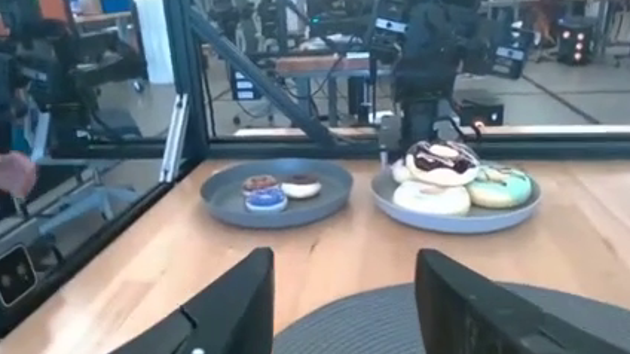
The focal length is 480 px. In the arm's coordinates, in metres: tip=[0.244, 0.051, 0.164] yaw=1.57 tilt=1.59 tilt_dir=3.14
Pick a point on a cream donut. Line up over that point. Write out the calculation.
Cream donut: at (430, 200)
Where the gripper would land: below the picture
Gap right in the picture ≈ 0.124 m
Gap up in the picture ≈ 0.383 m
Picture right, in the arm's axes = (cos(yaw), sin(yaw)) = (cos(1.57), sin(1.57)) = (0.001, 1.000)
Picture up, in the arm's axes = (-sin(yaw), cos(yaw)) = (-1.000, 0.001)
Move = gap right * picture right + gap up * picture up = 0.124 * (0.001, 1.000) + 0.383 * (-1.000, 0.001) = (-0.383, 0.124) m
Goal = tip + move = (0.244, 0.051) + (-0.383, 0.124) = (-0.139, 0.175) m
Distance to move = sqrt((-0.383)^2 + 0.124^2) = 0.403 m
Lined up before the move (within 0.02 m)? 0.403 >= 0.02, so no
